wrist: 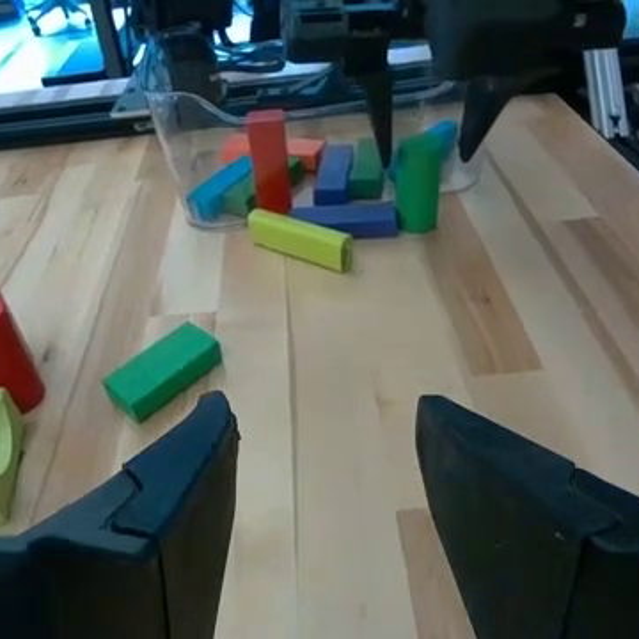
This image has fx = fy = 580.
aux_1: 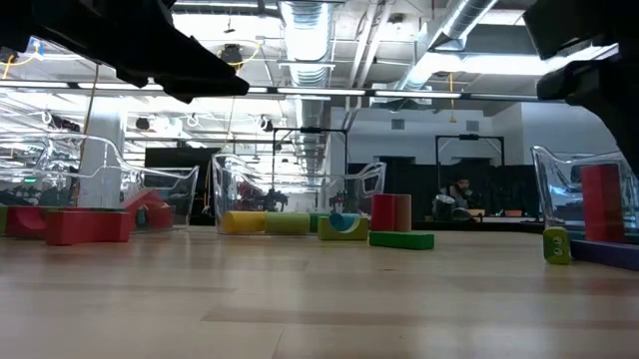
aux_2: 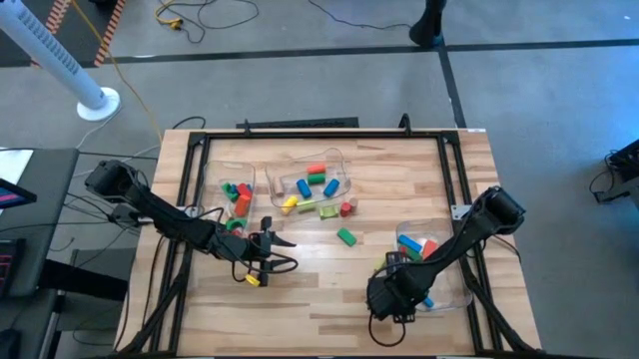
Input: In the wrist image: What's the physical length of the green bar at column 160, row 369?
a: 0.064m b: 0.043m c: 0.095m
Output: a
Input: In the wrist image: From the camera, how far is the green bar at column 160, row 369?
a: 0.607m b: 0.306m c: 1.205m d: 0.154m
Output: b
